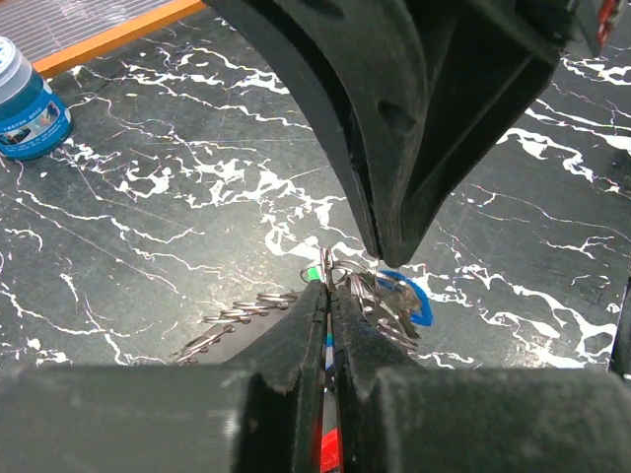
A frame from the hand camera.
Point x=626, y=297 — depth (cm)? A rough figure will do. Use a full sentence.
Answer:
The estimated depth of point x=626, y=297 from the camera is 24cm.
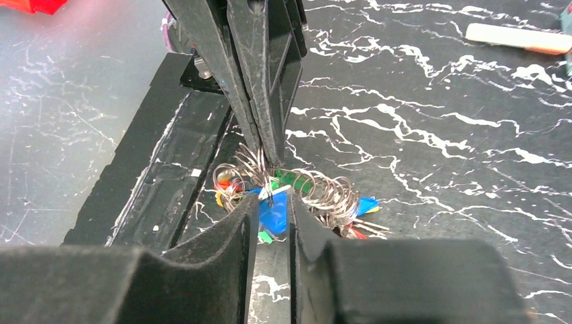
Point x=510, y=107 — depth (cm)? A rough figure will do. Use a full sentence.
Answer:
The estimated depth of point x=510, y=107 from the camera is 35cm.
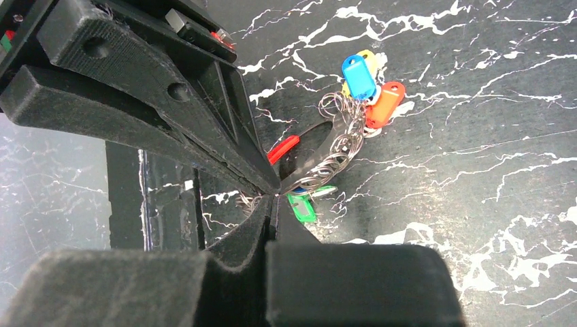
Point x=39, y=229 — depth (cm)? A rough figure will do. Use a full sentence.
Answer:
The estimated depth of point x=39, y=229 from the camera is 38cm.
